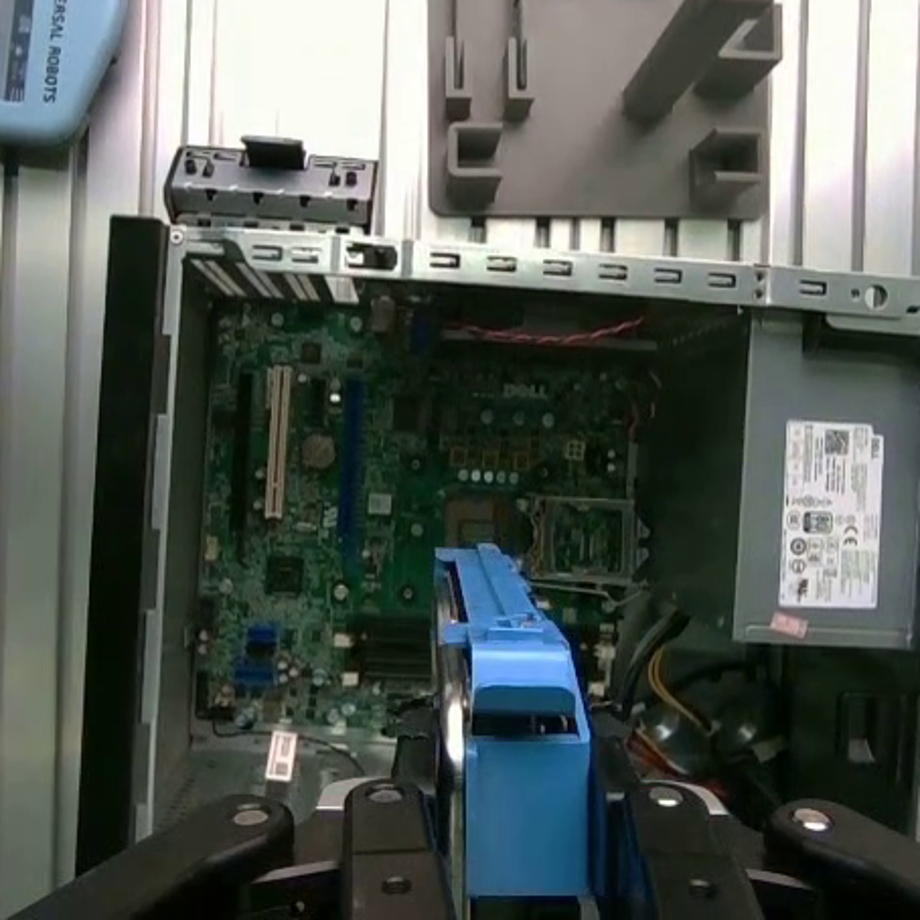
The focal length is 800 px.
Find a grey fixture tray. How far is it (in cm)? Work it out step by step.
Position in the image: (600, 90)
Edges: (430, 83), (764, 83)
Size in the image = 764 - 430 = 334 px
True size ≈ 19.8 cm
Distance from the camera = focal length * true size / size in the image = 800 * 19.8 / 334 = 47.4 cm
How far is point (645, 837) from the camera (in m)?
0.100
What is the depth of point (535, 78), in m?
0.478
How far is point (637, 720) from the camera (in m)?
0.463
